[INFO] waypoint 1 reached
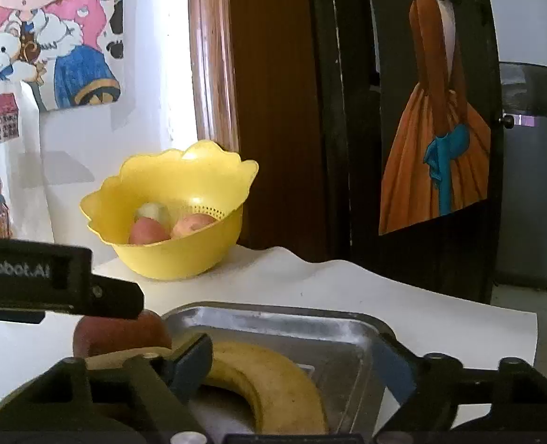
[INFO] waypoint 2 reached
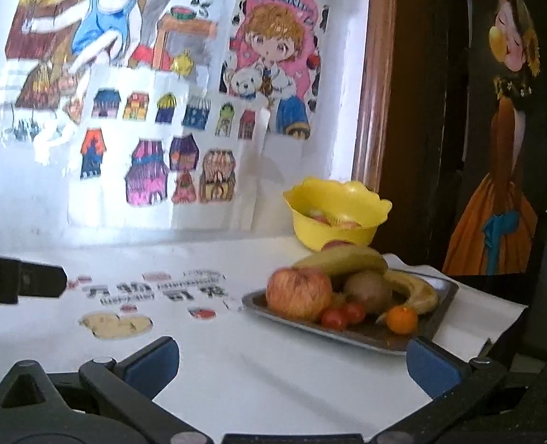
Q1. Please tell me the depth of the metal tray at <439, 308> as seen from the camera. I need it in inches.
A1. 14.8 inches

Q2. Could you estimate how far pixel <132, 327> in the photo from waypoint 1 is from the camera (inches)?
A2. 7.7 inches

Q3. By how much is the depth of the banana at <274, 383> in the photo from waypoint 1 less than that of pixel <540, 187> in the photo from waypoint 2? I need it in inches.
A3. 38.4 inches

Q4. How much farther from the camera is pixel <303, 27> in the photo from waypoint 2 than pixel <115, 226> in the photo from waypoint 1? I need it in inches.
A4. 11.5 inches

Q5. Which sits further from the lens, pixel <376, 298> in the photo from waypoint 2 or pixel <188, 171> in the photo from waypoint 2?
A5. pixel <188, 171> in the photo from waypoint 2

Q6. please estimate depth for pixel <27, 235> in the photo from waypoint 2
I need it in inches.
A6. 17.6 inches

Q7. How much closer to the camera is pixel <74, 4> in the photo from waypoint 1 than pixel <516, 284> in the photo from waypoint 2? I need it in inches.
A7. 31.9 inches

